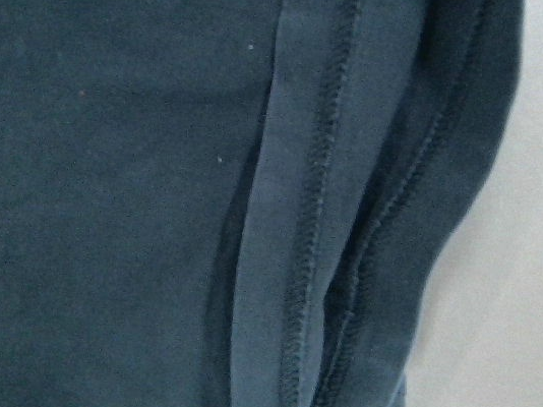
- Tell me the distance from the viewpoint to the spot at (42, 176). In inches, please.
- ~5.5in
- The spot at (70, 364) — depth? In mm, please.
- ~148mm
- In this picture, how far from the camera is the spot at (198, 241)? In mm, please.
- ~147mm
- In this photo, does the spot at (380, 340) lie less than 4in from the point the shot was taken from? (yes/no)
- no
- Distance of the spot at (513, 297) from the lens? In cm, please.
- ~17.3cm
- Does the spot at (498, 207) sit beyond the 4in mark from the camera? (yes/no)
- yes
